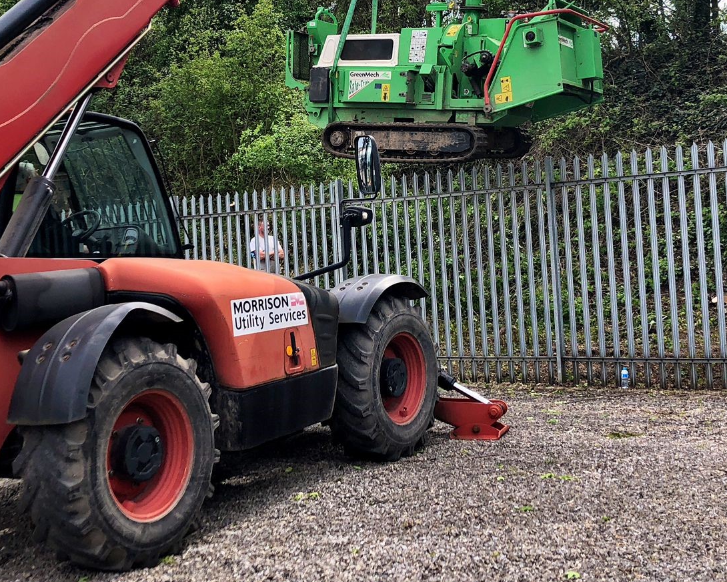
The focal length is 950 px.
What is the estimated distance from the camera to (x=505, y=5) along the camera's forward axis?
18.2m

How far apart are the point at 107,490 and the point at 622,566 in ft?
6.86

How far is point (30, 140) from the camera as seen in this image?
432 cm

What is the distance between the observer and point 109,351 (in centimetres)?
412

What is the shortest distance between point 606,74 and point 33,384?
15639mm

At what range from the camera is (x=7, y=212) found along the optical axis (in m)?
4.62

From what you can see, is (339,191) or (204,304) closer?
(204,304)

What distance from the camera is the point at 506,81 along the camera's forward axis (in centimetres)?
1029

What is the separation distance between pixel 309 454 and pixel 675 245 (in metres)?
9.24

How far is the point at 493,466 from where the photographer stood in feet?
19.1

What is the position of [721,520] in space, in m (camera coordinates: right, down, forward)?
(1.62, 1.03, 4.57)

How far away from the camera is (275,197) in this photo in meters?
10.8

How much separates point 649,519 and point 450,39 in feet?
24.2

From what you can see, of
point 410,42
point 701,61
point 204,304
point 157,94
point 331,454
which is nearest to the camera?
point 204,304

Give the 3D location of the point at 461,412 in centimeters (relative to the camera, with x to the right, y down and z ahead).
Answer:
(67, 83, 673)

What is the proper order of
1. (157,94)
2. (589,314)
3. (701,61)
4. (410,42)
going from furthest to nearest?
(157,94), (701,61), (410,42), (589,314)

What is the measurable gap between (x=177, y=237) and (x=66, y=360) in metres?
1.83

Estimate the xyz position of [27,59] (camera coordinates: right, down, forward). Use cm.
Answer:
(-158, -108, 432)

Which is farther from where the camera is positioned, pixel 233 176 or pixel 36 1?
pixel 233 176

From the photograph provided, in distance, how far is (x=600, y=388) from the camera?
8980 millimetres

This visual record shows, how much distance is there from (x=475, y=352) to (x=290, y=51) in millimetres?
4782

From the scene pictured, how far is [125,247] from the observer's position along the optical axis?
516cm

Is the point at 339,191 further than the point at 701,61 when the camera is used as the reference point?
No
